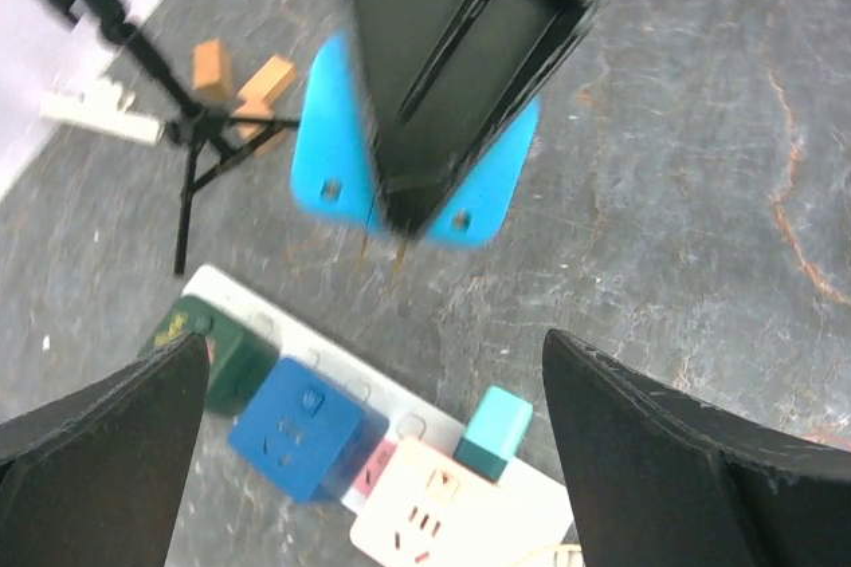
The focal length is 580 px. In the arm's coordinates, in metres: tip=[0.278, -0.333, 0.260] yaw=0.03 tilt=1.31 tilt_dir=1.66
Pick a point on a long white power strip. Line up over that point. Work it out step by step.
Long white power strip: at (416, 420)
Where the gripper would land: (452, 441)
Gap right in the image ≈ -0.026 m
Gap up in the image ≈ 0.020 m
Image right, in the arm's axes = (cos(yaw), sin(yaw)) = (cos(0.03), sin(0.03)) = (1.000, 0.030)
Image up, in the arm's axes = (-sin(yaw), cos(yaw)) = (-0.030, 1.000)
Move = gap right · image right + gap up · image up = -0.026 · (1.000, 0.030) + 0.020 · (-0.030, 1.000) = (-0.027, 0.019) m
Target = tip + move = (0.278, -0.333) + (-0.027, 0.019) = (0.251, -0.314) m
Length of the move = √((-0.027)² + 0.019²) = 0.033 m
Lined up to begin with (within 0.02 m)? 0.033 ≥ 0.02, so no
